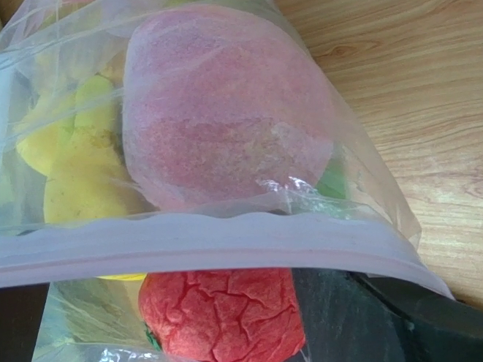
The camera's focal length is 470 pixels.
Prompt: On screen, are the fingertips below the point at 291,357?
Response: No.

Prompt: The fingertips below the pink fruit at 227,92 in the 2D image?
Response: Yes.

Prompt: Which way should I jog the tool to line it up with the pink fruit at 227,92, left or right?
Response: With respect to the fingers, the pink fruit at 227,92 is located on the right.

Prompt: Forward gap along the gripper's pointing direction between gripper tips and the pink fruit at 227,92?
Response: The approach depth from the fingertips to the pink fruit at 227,92 is about 3.7 cm.

